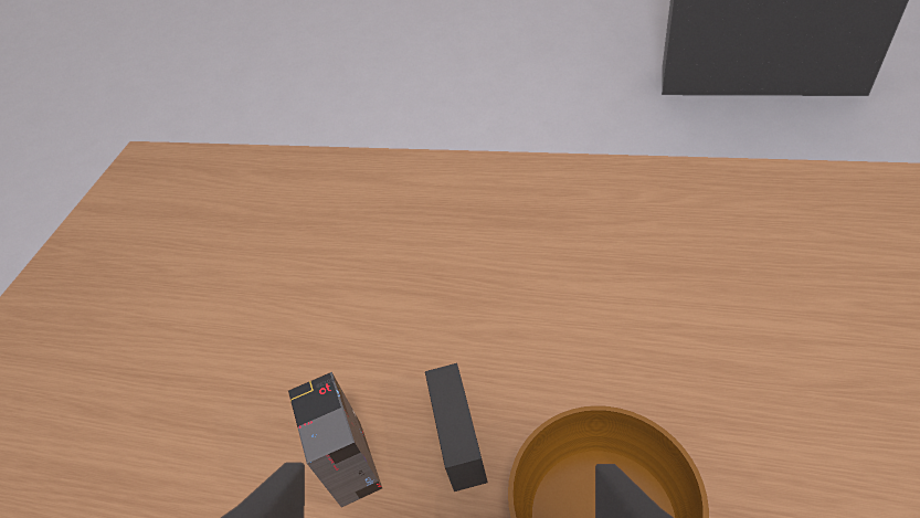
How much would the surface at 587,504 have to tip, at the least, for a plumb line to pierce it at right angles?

about 0 deg

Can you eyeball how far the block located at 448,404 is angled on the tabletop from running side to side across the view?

about 77 deg

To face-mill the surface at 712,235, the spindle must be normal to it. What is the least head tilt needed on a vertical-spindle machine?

about 0 deg

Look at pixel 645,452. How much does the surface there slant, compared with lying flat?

about 71 deg

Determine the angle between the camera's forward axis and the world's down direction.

about 41 deg

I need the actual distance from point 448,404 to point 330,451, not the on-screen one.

about 3 inches

